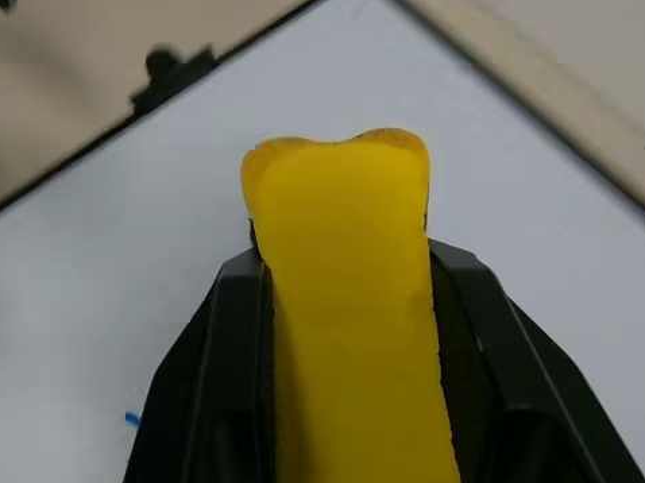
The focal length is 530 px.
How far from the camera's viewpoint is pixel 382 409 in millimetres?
80

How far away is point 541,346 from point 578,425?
12 mm

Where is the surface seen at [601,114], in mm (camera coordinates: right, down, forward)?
(80, -37, 155)

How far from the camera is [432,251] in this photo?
93 millimetres

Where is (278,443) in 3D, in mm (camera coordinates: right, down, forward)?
(-6, 29, 79)

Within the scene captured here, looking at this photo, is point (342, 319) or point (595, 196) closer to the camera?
point (342, 319)

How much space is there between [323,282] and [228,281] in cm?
1.5

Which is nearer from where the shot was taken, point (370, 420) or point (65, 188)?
point (370, 420)

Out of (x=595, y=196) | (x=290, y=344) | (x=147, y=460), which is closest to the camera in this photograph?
(x=147, y=460)

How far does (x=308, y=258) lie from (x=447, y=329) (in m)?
0.024

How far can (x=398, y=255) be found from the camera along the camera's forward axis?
3.41 inches

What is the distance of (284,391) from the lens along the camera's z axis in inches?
3.19

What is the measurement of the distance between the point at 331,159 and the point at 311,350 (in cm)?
3.2

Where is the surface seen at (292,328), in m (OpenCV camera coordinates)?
(-0.005, 0.013, 0.083)

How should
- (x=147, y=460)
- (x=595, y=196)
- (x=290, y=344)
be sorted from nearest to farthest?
(x=147, y=460), (x=290, y=344), (x=595, y=196)

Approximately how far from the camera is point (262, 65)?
0.168m

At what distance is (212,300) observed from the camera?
0.080m

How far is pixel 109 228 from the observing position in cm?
15.8

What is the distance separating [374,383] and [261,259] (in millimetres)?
27

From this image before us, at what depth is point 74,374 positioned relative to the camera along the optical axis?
146 mm

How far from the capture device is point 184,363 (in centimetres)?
7.0

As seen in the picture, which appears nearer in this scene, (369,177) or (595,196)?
(369,177)
